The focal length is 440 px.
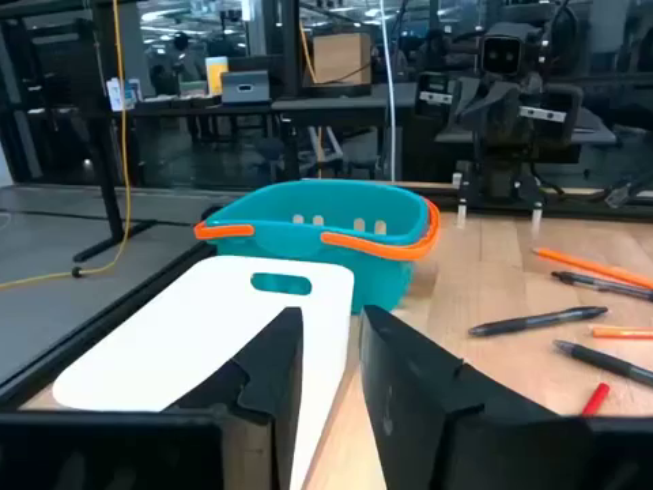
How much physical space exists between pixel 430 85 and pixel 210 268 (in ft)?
1.25

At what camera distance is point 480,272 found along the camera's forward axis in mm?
542

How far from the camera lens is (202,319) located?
1.190ft

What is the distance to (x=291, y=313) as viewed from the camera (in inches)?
3.89

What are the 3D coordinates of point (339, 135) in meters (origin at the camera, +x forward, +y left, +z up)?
(1.288, -0.035, 0.318)

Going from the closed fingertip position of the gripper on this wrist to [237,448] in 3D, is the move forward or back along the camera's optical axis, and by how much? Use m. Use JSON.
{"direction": "back", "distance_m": 0.075}

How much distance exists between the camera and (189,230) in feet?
10.29

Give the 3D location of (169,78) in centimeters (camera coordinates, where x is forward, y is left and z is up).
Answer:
(227.5, 83.5, 88.4)

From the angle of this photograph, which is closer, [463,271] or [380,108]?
[463,271]

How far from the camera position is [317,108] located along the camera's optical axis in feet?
3.79

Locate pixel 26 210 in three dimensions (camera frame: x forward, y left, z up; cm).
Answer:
(373.8, 270.0, 31.4)

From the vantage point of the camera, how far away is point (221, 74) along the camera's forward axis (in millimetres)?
1981

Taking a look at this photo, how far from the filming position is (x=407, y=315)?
1.497 ft

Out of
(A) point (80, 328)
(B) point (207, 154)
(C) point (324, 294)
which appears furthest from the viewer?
(B) point (207, 154)

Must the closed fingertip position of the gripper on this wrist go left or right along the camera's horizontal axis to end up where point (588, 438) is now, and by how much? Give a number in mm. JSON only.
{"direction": "right", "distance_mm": 19}

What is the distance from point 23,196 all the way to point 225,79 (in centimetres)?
339.8

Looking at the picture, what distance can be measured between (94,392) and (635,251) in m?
0.63

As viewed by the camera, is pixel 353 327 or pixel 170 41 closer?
pixel 353 327

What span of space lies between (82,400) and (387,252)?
25.6cm

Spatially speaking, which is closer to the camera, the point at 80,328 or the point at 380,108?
the point at 80,328

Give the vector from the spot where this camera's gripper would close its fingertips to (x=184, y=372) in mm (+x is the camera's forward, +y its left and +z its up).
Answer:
(233, 115, -82)

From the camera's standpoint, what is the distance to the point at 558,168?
3.301ft

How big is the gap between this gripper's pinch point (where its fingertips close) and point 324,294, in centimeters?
25.9

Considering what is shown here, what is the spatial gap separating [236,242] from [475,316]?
249mm

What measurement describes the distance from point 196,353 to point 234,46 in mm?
3131

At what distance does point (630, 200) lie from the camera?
2.293 ft

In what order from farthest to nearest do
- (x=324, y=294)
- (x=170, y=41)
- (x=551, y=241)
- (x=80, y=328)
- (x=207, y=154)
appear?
1. (x=207, y=154)
2. (x=170, y=41)
3. (x=551, y=241)
4. (x=80, y=328)
5. (x=324, y=294)
